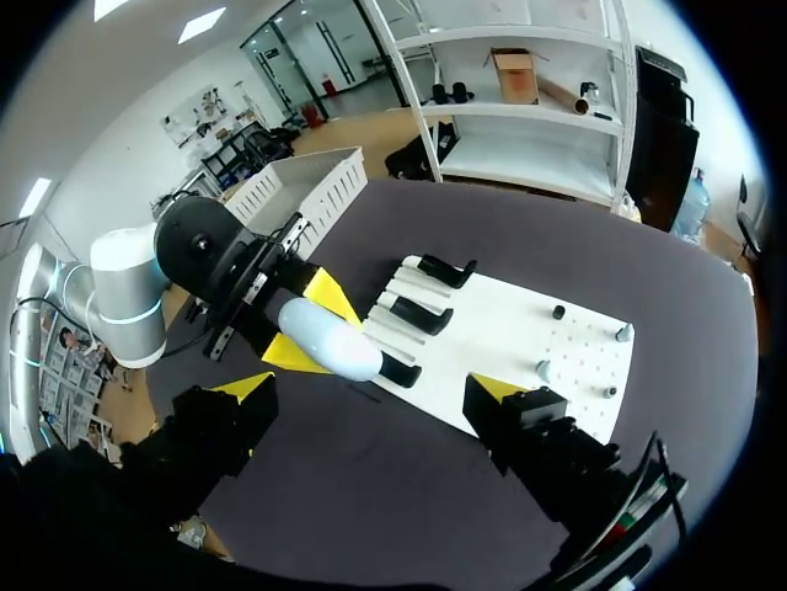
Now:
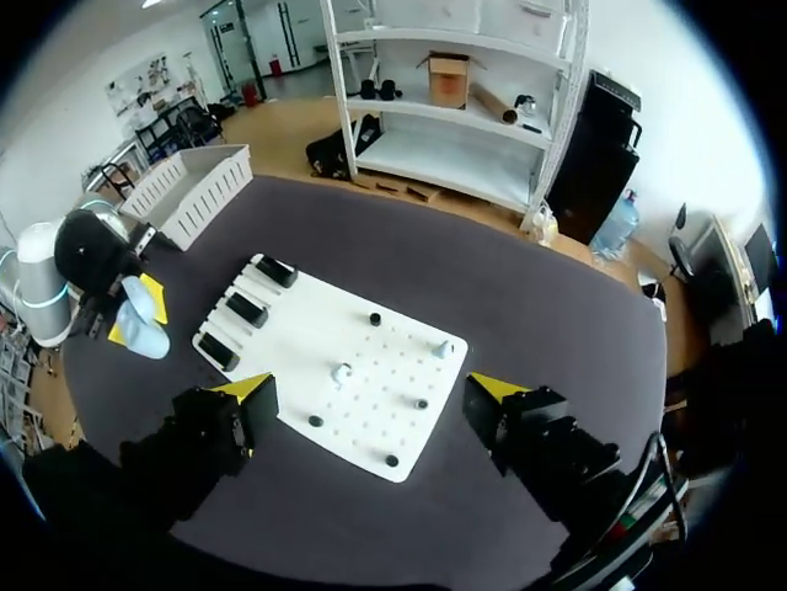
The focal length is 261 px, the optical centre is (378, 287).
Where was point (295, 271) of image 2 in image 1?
[467, 270]
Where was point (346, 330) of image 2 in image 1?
[531, 326]
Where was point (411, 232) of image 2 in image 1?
[560, 225]
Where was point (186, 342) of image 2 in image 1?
hidden
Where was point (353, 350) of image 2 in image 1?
[543, 346]
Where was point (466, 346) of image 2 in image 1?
[633, 330]
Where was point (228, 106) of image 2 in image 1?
[291, 129]
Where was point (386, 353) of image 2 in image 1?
[572, 346]
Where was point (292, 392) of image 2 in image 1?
hidden
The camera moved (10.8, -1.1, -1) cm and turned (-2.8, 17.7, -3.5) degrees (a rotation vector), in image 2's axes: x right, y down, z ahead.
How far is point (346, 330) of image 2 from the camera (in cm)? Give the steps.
Match in image 1: (531, 326)
Lens distortion: too large to triangulate
Estimated depth ≈ 27.0 cm
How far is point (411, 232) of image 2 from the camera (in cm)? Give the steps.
Match in image 1: (560, 225)
Lens distortion: too large to triangulate
Estimated depth ≈ 34.8 cm
